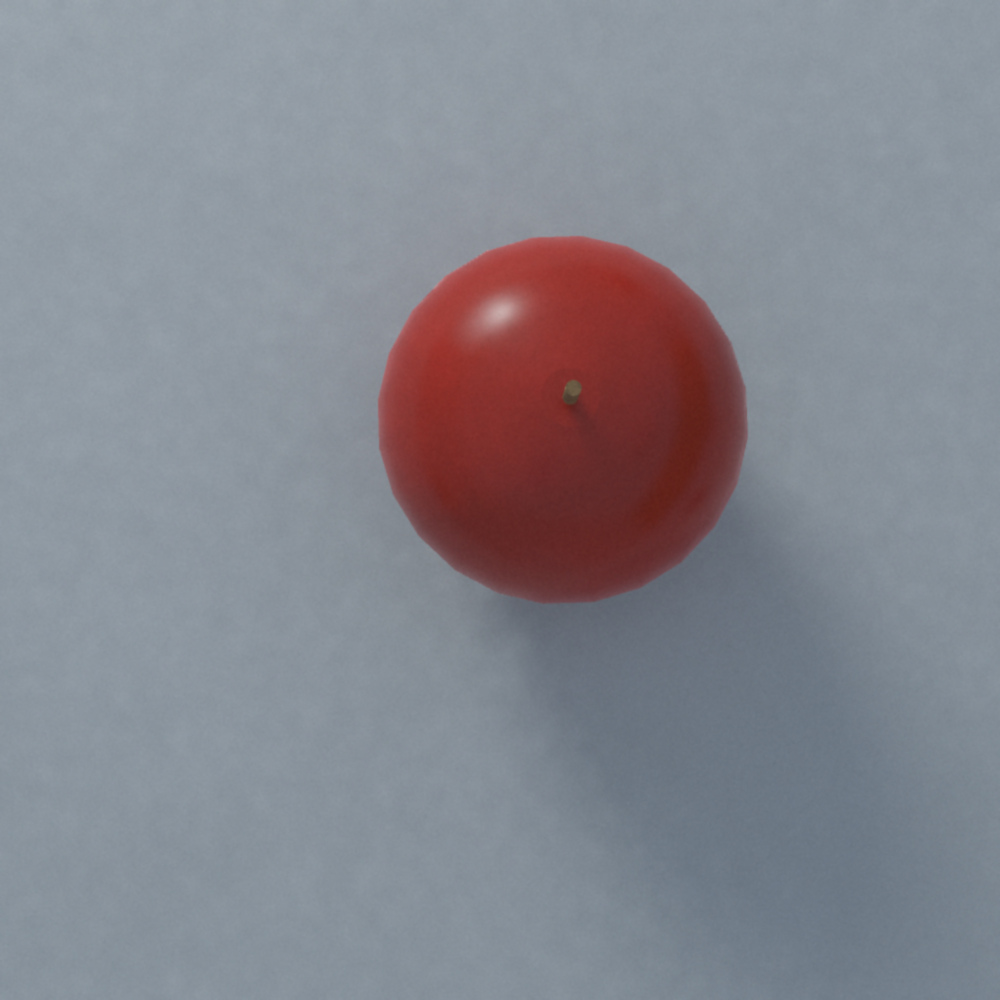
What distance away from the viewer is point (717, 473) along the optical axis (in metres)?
0.255

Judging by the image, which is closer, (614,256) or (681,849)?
(614,256)

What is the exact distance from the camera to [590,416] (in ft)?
0.797

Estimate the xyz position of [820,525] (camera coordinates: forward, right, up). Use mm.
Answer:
(304, 66, -5)

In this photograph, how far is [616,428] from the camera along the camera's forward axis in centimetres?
24.4

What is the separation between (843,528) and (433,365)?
101mm

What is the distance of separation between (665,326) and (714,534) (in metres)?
0.067

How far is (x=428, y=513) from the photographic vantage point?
0.845 feet

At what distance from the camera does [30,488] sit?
0.304m

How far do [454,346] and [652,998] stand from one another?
0.139 metres

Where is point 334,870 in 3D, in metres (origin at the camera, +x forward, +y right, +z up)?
(0.299, -0.033, -0.074)

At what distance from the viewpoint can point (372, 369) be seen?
306 millimetres

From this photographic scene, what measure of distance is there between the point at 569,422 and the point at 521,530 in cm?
2.0

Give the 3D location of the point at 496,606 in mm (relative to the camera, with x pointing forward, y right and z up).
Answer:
(303, -1, -22)

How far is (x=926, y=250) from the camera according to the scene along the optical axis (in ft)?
1.011

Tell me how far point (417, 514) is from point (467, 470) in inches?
0.70

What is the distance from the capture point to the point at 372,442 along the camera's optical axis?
0.305 meters

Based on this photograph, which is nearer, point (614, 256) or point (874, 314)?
point (614, 256)

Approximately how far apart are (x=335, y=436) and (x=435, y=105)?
72 mm

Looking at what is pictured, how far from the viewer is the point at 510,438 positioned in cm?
24.4
